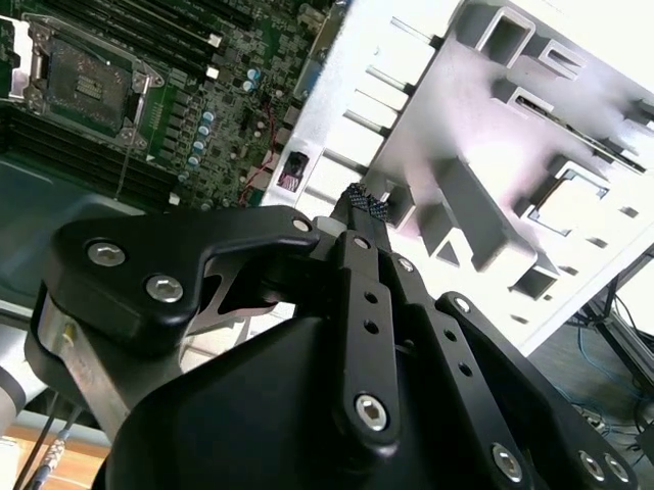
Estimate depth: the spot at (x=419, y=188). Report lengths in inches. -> Around 14.7 inches.
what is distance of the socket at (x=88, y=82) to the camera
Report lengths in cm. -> I'd say 30.9 centimetres.
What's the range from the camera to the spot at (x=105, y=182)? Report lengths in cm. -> Looks like 35.5 centimetres.
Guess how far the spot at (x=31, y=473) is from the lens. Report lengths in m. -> Close to 0.465 metres.
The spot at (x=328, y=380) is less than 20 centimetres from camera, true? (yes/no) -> Yes
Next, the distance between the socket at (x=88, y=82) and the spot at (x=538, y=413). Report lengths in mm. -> Close to 357 millimetres.
